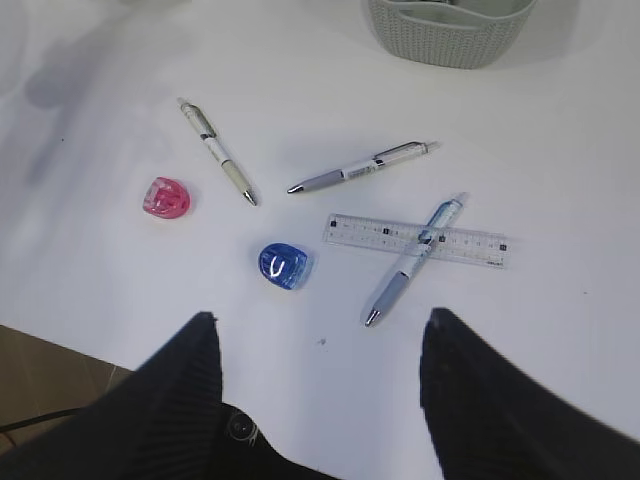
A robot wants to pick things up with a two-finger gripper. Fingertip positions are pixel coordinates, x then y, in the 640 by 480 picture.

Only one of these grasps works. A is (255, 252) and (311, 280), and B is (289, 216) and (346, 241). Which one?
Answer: A

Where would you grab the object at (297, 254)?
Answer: [[260, 289], [308, 240]]

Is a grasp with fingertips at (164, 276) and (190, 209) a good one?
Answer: No

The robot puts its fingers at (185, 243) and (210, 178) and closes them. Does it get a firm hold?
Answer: No

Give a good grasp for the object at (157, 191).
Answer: [[148, 226], [189, 178]]

